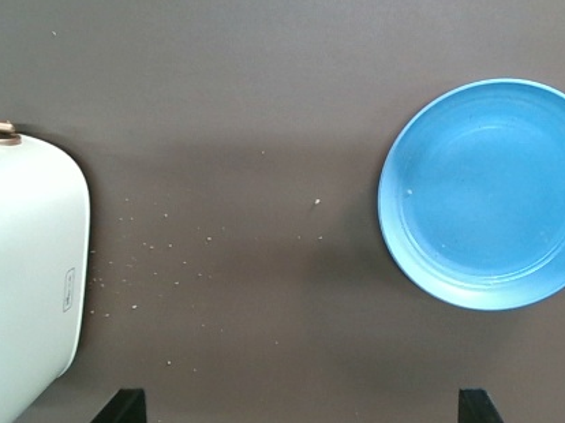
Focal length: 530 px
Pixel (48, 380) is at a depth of 46.6 centimetres.
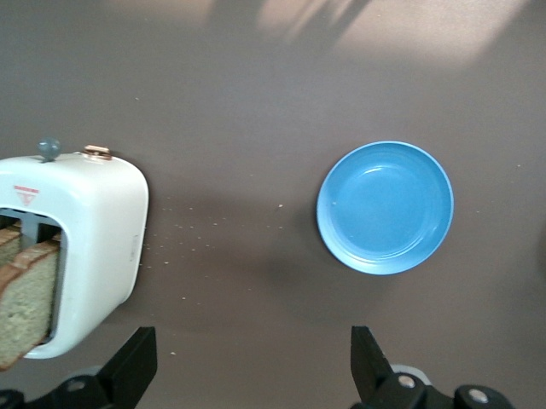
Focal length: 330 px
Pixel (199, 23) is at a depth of 45.3 centimetres.
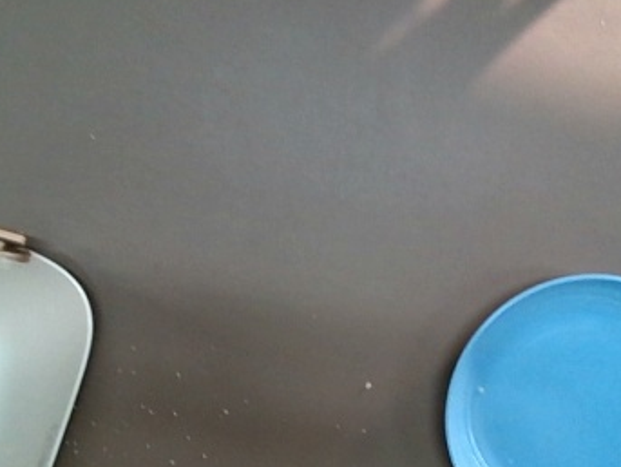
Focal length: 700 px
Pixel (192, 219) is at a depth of 48.9 centimetres.
